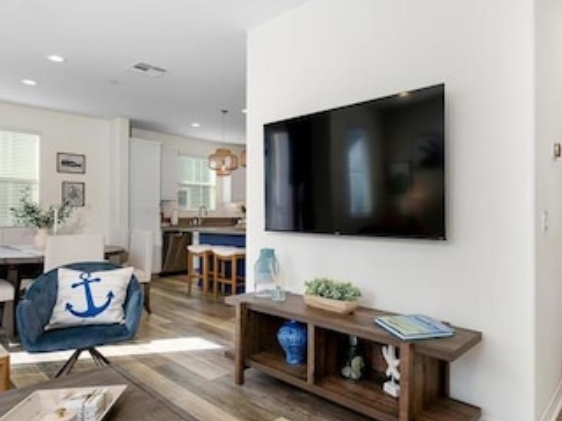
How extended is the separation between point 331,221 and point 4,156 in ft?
17.4

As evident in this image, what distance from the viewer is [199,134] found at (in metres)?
7.99

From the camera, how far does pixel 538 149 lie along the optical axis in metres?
1.85

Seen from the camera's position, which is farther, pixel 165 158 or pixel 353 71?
pixel 165 158

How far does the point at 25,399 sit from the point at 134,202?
5.72 meters

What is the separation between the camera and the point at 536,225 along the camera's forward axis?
1.85 meters

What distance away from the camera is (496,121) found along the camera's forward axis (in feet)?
6.42

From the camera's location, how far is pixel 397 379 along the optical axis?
2126 mm

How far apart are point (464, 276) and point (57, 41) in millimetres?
3887

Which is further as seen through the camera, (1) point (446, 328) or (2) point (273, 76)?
(2) point (273, 76)

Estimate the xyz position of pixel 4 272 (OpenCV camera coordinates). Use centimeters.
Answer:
(-278, 63, 444)

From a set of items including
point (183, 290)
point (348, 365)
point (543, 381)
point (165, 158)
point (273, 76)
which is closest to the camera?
point (543, 381)

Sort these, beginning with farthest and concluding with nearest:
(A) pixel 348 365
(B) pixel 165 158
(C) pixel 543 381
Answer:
(B) pixel 165 158, (A) pixel 348 365, (C) pixel 543 381

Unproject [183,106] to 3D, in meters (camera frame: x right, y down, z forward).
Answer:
(-1.34, -1.50, 5.96)

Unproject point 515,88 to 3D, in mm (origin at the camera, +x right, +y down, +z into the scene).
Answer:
(1149, -593, 1883)

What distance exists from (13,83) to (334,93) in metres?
4.24

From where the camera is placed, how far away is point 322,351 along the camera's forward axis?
240cm

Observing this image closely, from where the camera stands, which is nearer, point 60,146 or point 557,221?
point 557,221

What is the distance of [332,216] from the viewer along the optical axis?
2.60 metres

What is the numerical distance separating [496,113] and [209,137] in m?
6.88

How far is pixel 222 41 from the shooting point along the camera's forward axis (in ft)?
12.1

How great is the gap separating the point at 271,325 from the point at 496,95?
2034mm

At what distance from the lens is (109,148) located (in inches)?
268
